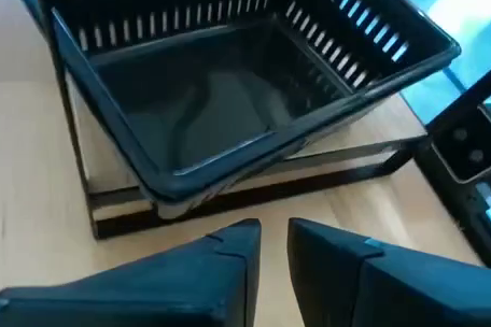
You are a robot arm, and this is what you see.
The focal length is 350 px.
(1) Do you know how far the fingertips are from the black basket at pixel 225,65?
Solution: 213 millimeters
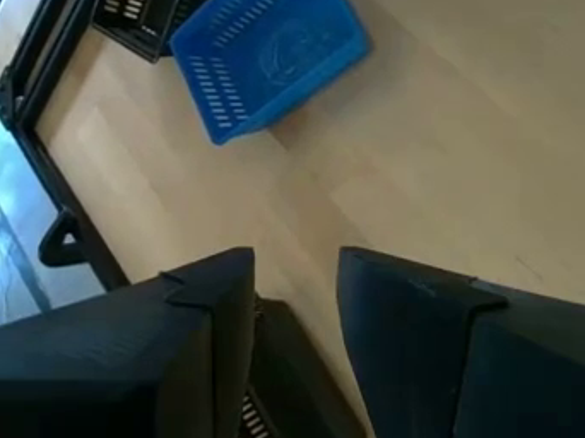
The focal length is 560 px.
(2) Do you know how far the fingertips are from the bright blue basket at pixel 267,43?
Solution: 422 millimeters
